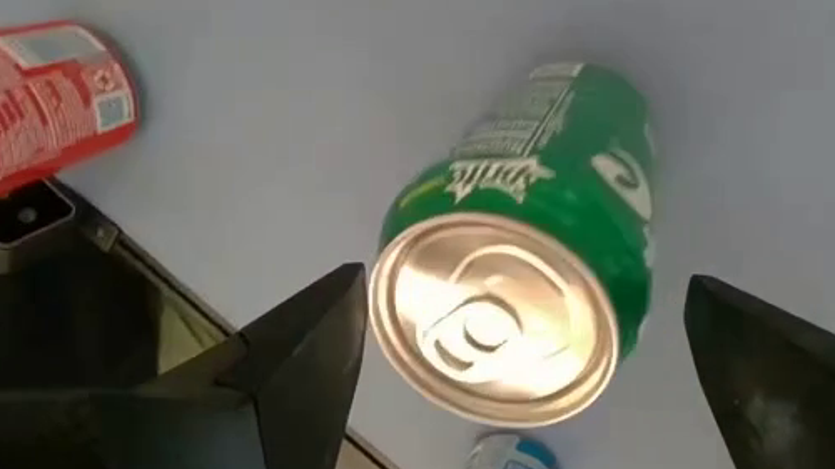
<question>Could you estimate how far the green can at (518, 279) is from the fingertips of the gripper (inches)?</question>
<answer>0.8 in</answer>
